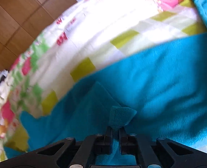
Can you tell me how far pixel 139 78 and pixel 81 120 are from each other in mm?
99

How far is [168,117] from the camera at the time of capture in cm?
13.2

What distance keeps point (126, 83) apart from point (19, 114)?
1.128ft

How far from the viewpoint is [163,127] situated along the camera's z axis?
12.9cm

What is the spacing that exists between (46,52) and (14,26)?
1.678 m

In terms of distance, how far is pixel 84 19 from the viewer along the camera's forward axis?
339mm

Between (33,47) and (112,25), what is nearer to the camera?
(112,25)

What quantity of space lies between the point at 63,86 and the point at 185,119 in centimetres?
24.1

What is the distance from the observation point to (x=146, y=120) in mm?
147

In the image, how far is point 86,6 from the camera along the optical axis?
0.556m

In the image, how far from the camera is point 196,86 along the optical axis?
133 mm

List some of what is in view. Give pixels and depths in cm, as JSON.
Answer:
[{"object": "teal fleece", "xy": [178, 84], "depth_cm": 14.6}]

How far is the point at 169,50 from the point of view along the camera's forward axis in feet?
0.582

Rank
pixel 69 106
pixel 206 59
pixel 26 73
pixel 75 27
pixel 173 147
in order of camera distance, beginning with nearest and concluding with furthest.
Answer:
pixel 173 147, pixel 206 59, pixel 69 106, pixel 75 27, pixel 26 73

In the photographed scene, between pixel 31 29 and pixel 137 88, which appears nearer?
pixel 137 88

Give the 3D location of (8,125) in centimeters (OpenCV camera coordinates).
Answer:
(-33.6, 13.2, 36.2)

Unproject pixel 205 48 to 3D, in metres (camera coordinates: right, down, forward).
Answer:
(0.148, -0.058, 0.151)

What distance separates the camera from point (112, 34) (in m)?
0.278
